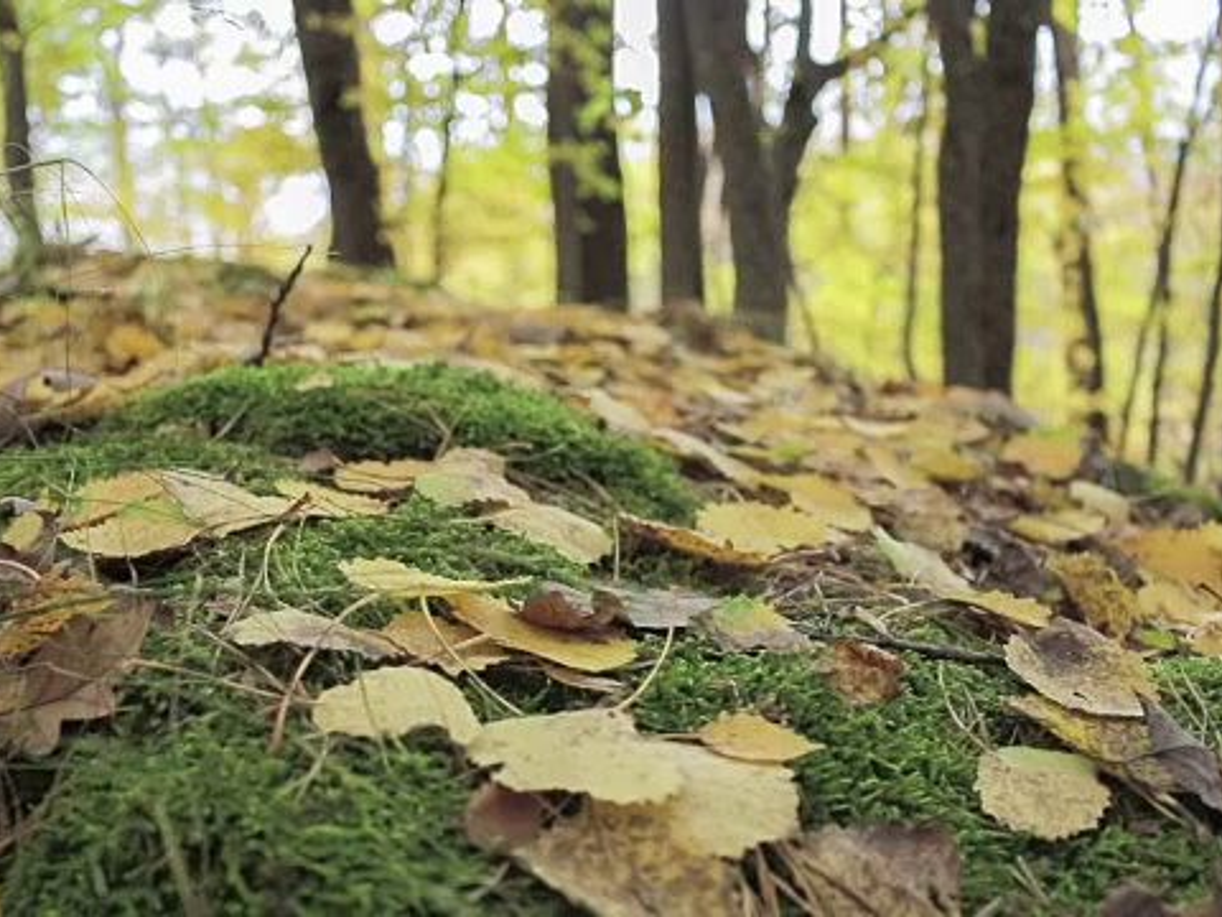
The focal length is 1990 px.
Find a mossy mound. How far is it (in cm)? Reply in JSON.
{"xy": [418, 426], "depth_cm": 82.0}
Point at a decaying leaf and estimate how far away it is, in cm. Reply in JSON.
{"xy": [576, 757], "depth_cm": 54.4}
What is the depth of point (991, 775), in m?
0.584
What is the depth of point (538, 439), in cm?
82.1
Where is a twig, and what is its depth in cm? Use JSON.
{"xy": [912, 648], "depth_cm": 64.7}
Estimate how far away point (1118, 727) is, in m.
0.610
